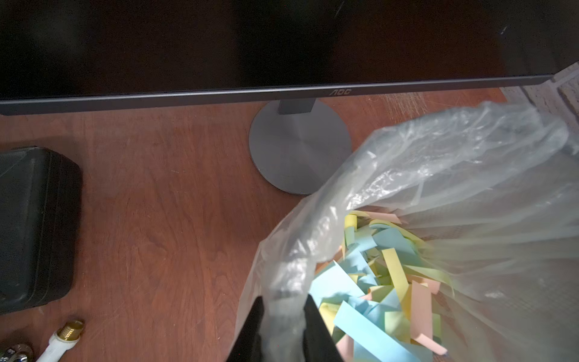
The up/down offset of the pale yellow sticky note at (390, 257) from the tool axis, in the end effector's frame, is 5 cm down.
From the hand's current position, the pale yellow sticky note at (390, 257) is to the right.
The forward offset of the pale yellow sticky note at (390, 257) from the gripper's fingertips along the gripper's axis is 8 cm.
